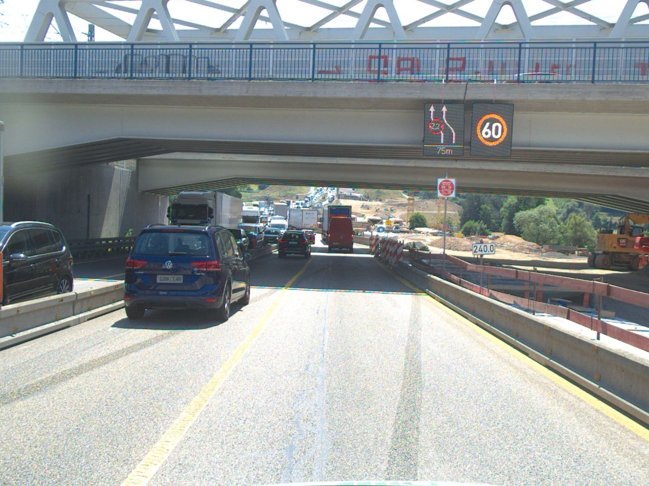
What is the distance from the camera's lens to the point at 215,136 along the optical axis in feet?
82.9

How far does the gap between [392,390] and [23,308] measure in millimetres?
5387

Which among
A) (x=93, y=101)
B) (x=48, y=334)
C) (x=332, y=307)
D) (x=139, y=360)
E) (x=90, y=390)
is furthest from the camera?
(x=93, y=101)

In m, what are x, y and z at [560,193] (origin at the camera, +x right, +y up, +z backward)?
(19.73, 3.98, -53.99)

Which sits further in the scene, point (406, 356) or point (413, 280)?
point (413, 280)

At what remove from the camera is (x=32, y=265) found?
1123 centimetres

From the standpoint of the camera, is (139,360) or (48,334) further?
(48,334)

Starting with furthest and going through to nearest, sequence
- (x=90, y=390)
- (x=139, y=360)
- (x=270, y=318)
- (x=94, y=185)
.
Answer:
(x=94, y=185) → (x=270, y=318) → (x=139, y=360) → (x=90, y=390)

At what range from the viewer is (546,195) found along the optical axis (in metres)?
57.6

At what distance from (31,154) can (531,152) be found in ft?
65.1

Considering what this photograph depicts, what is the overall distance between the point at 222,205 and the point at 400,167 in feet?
48.8

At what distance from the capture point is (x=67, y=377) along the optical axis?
23.5 ft

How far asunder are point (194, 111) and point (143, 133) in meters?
2.27

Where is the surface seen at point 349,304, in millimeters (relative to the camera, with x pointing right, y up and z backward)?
(578, -1349, -15098)

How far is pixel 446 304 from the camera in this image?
1540 centimetres

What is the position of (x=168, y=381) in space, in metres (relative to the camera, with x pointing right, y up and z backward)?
(-1.64, -1.39, -6.99)

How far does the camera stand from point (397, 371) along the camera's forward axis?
7.68 meters

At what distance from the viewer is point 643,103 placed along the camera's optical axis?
20.5 metres

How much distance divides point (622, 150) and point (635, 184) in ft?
101

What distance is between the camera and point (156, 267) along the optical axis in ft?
33.9

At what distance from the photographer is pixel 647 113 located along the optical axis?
21.2 meters

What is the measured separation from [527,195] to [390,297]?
4648 centimetres

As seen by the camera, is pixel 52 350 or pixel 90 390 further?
pixel 52 350
